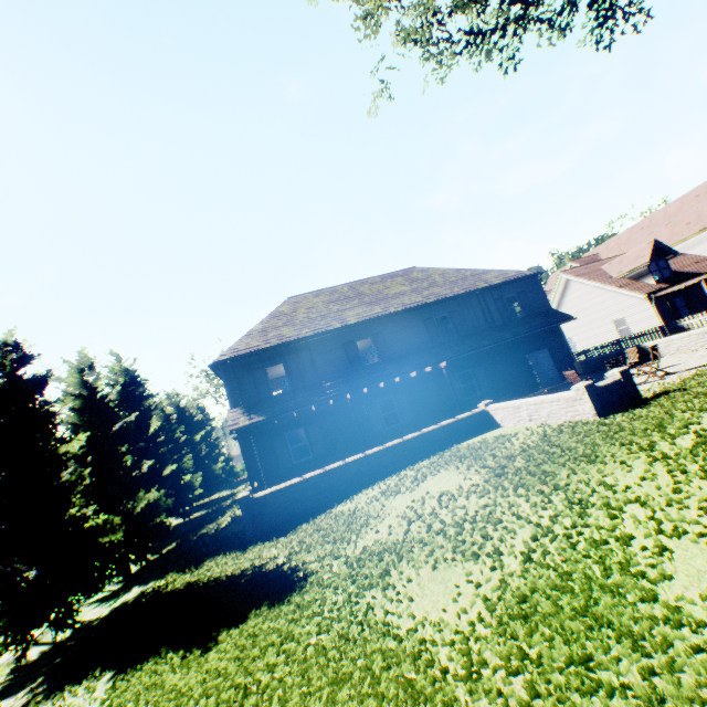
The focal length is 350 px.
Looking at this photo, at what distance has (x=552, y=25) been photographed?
8320 millimetres

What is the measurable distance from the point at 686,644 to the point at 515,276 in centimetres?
2245

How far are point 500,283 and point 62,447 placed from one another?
23.0 metres

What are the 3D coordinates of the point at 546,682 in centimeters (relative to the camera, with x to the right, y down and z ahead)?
(159, 271, 292)

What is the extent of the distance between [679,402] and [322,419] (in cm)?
1365

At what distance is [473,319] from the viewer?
2128 cm

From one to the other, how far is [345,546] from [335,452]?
32.4ft

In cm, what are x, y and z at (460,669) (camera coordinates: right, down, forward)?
(104, 308, 344)

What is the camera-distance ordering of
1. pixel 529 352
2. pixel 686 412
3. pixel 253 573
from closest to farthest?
pixel 686 412
pixel 253 573
pixel 529 352

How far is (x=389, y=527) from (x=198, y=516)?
780 inches

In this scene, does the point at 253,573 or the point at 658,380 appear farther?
the point at 658,380

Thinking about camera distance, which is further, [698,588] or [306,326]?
[306,326]

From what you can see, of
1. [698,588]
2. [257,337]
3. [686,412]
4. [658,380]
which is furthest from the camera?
[257,337]

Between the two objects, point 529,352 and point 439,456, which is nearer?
point 439,456

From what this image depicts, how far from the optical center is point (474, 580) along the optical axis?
4.72 m

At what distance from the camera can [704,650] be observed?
2635 millimetres

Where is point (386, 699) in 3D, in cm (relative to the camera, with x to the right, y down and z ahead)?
(31, 334, 341)

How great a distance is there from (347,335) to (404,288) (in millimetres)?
6173

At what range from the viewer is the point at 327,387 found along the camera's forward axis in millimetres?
17953

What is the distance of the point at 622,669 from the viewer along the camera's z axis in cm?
278

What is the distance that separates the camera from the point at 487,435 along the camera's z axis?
42.8 ft

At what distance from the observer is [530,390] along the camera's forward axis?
19.7 meters

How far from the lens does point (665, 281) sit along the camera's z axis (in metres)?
25.5
